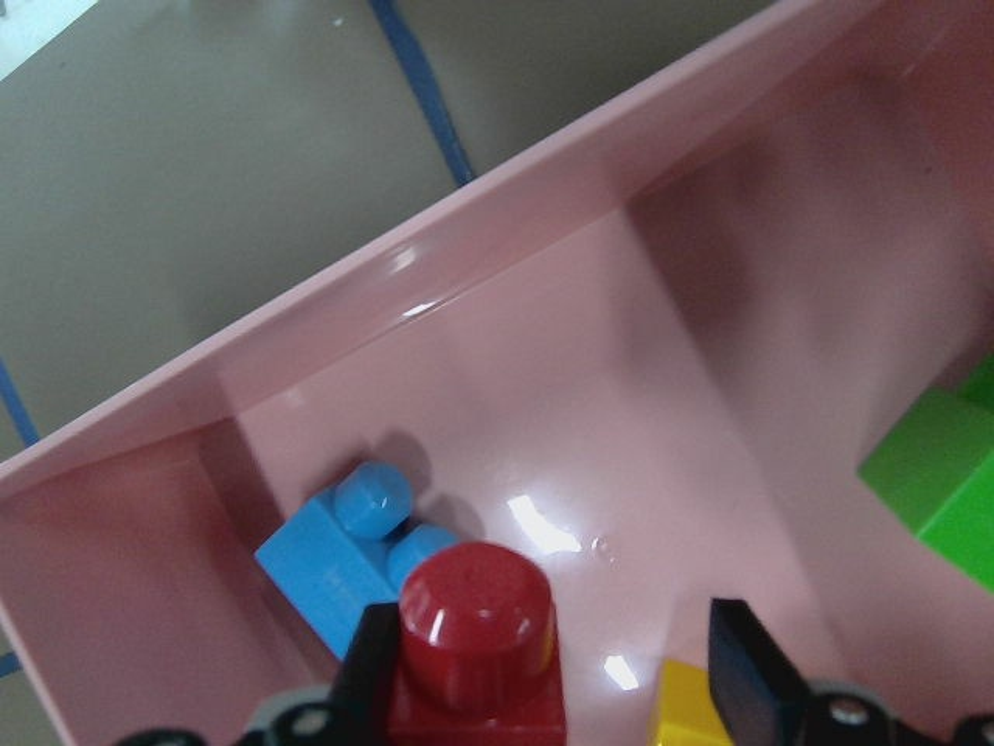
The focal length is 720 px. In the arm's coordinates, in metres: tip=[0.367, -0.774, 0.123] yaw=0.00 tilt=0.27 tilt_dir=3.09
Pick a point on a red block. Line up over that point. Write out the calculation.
Red block: at (477, 679)
Where the gripper would land: (553, 633)
Offset right in the image: about -0.007 m
Offset up in the image: about 0.007 m, after correcting for the viewing angle (in raw pixels, the point is below the landing spot)
Image right, in the arm's axes = (cos(yaw), sin(yaw)) = (cos(0.00), sin(0.00)) = (1.000, 0.000)
Image up, in the arm's axes = (-sin(yaw), cos(yaw)) = (0.000, 1.000)
Move = offset right * image right + offset up * image up = -0.007 * (1.000, 0.000) + 0.007 * (0.000, 1.000) = (-0.007, 0.007) m
Goal = tip + move = (0.367, -0.774) + (-0.007, 0.007) = (0.360, -0.767) m
Distance to move = sqrt((-0.007)^2 + 0.007^2) = 0.010 m
Already lined up (within 0.02 m)? 0.010 < 0.02, so yes
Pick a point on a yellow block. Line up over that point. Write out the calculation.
Yellow block: at (688, 721)
Where the gripper would land: (553, 633)
Offset right in the image: about 0.027 m
Offset up in the image: about -0.076 m
Image right, in the arm's axes = (cos(yaw), sin(yaw)) = (cos(0.00), sin(0.00)) = (1.000, 0.000)
Image up, in the arm's axes = (-sin(yaw), cos(yaw)) = (0.000, 1.000)
Move = offset right * image right + offset up * image up = 0.027 * (1.000, 0.000) + (-0.076) * (0.000, 1.000) = (0.027, -0.076) m
Goal = tip + move = (0.367, -0.774) + (0.027, -0.076) = (0.394, -0.850) m
Distance to move = sqrt(0.027^2 + (-0.076)^2) = 0.081 m
Already lined up (within 0.02 m)? 0.081 >= 0.02, so no
